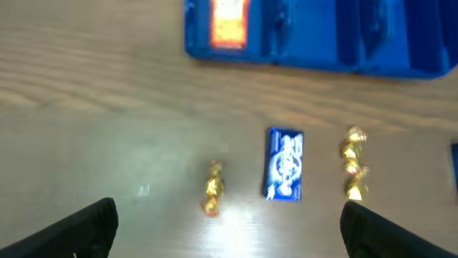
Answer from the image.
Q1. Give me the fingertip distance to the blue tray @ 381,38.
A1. 24 cm.

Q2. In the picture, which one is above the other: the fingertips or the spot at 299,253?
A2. The fingertips.

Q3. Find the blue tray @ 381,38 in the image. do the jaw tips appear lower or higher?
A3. Lower.

